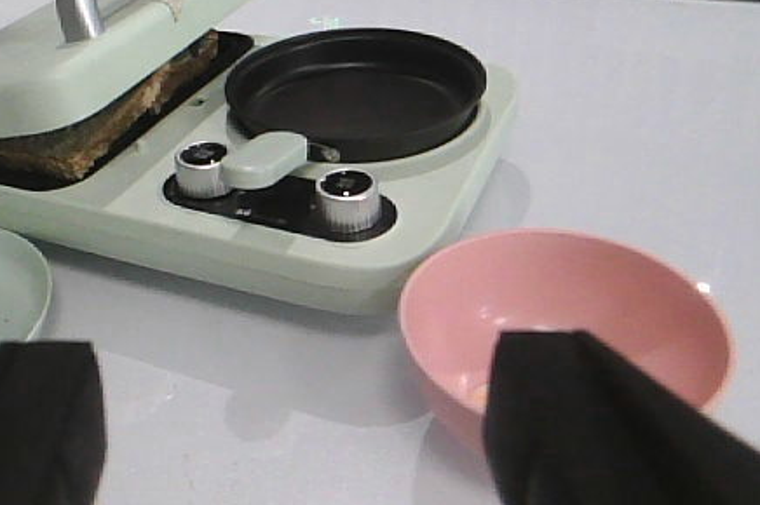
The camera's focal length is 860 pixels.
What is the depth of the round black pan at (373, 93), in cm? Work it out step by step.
Real size ≈ 15.7 cm
Edges: (227, 94), (481, 94)
Size in the image = 481 − 227 = 254 px
Depth = focal length × real size / size in the image = 860 × 15.7 / 254 = 53.2 cm
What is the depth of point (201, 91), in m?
0.586
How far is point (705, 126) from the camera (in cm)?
61.5
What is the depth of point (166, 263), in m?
0.463
